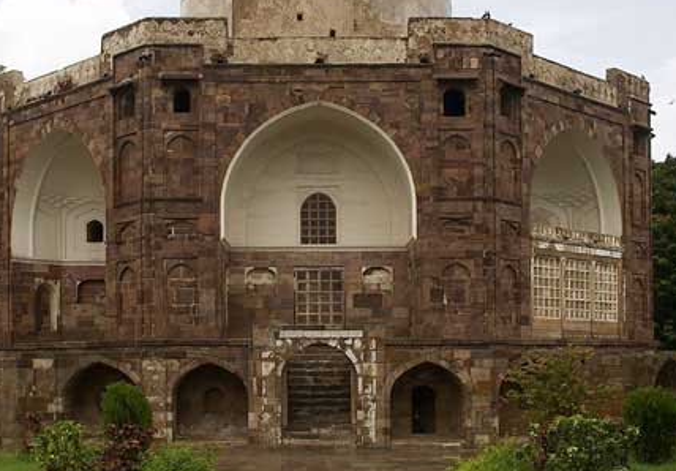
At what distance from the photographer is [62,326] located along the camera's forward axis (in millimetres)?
32351

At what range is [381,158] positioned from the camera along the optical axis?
2959 centimetres

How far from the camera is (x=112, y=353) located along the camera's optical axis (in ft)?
89.9

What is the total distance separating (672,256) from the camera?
3983cm

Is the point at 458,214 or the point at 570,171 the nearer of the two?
the point at 458,214

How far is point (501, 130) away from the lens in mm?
28254

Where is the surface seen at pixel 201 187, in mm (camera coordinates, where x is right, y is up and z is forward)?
(-3161, 1115, 27689)

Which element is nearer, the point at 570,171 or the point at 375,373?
the point at 375,373

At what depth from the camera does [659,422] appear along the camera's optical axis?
62.8 feet

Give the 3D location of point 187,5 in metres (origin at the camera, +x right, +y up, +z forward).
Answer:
(-4.26, 6.49, 33.76)

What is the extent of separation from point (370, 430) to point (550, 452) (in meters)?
8.29

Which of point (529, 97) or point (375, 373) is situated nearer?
point (375, 373)

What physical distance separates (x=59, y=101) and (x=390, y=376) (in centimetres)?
1187

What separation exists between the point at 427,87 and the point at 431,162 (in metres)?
1.75

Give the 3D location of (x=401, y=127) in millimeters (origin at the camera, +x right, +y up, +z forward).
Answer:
(1496, 2532, 28019)

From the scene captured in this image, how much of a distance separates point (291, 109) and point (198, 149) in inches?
92.9

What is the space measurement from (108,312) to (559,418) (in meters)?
14.7

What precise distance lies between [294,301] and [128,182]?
4920mm

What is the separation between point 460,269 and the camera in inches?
1090

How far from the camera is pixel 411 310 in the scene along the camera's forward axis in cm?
2806

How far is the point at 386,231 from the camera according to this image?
29.9m
